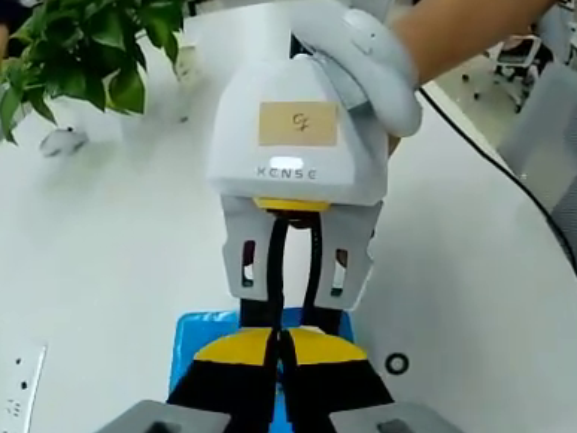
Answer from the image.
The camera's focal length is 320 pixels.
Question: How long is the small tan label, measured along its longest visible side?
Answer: It measures roughly 2.4 cm.

